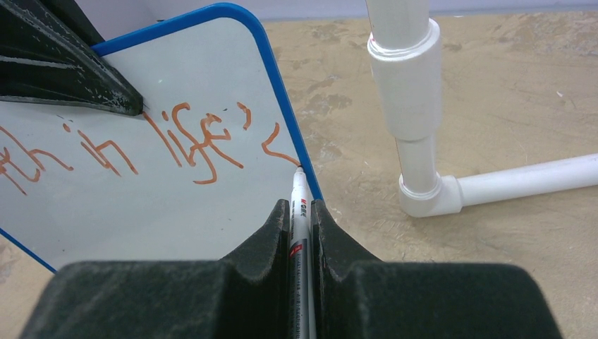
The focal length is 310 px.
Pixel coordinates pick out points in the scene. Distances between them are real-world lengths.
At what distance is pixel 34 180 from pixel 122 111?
0.117 m

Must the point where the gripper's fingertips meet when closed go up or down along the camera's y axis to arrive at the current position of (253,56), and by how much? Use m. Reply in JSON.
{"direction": "up", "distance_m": 0.088}

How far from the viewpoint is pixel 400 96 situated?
15.5cm

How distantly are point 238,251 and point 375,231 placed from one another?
8.29 inches

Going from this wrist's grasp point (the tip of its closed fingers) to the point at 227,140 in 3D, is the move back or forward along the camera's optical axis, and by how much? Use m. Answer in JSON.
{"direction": "forward", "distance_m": 0.048}

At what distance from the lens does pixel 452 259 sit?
0.837ft

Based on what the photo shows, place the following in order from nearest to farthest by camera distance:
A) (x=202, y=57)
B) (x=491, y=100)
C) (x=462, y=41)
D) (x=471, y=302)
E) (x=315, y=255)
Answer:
(x=471, y=302)
(x=315, y=255)
(x=202, y=57)
(x=491, y=100)
(x=462, y=41)

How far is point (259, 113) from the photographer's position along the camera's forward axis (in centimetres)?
18.3

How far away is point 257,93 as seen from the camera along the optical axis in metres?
0.175

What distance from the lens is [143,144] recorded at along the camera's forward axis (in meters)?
0.201

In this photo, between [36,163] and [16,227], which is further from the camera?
[16,227]

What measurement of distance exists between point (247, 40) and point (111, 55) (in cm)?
7.6

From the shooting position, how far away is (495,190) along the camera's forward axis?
25.4cm

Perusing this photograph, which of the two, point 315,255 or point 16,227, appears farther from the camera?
point 16,227

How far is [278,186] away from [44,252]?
0.239 metres

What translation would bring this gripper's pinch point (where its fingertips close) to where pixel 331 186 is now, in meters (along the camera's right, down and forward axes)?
(0.030, -0.012, 0.184)

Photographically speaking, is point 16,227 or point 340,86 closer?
point 16,227

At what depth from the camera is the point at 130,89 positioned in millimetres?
173

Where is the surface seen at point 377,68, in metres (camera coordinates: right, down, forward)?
(0.035, -0.051, 0.149)

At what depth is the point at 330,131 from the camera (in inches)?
14.79

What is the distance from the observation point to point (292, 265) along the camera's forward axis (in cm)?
11.1

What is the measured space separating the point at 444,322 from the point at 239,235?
0.772ft

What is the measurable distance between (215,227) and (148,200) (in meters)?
0.055

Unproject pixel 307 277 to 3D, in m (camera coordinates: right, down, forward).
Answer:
(0.001, 0.036, 0.105)

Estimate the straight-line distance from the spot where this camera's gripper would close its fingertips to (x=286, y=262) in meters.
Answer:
0.036

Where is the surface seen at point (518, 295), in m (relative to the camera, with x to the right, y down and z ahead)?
(0.023, 0.013, 0.032)

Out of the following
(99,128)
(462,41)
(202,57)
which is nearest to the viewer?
(202,57)
